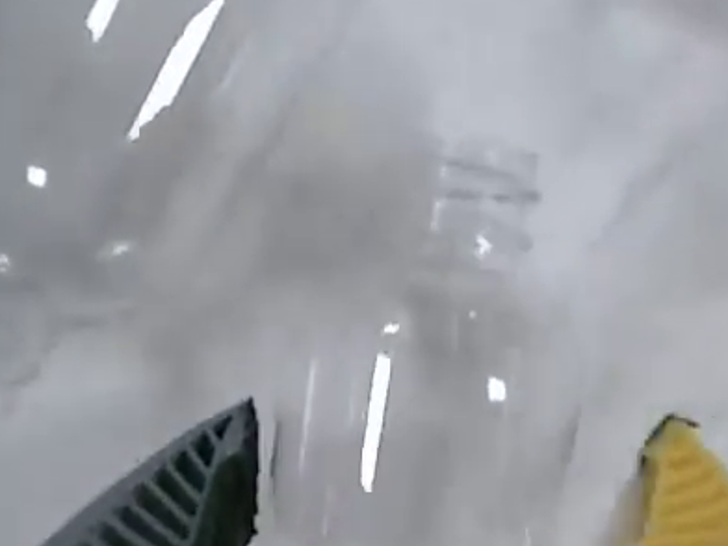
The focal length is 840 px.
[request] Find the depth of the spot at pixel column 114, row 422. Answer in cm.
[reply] 14.3 cm
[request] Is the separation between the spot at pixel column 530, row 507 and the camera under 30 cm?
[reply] yes
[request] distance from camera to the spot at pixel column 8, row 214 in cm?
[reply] 13.5 cm
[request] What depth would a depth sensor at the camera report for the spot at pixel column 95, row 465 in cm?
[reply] 14.5 cm
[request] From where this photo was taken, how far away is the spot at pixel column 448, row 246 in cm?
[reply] 14.4 cm
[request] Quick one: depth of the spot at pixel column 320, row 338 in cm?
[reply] 14.5 cm
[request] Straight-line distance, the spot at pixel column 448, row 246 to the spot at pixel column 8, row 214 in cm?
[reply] 7.3 cm
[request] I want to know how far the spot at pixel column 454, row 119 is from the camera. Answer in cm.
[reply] 14.0 cm
